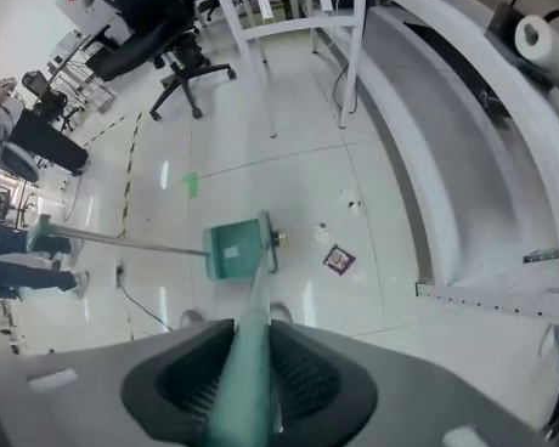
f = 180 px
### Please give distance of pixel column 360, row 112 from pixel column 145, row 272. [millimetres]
roughly 1442 millimetres

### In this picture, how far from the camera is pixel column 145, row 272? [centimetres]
I'd estimate 83 centimetres.

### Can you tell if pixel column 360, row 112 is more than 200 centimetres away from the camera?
nope

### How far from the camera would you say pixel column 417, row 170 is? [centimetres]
It's 59 centimetres away.

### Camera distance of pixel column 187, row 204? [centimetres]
Roughly 88 centimetres.

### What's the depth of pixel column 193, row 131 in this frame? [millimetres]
It's 1001 millimetres away.

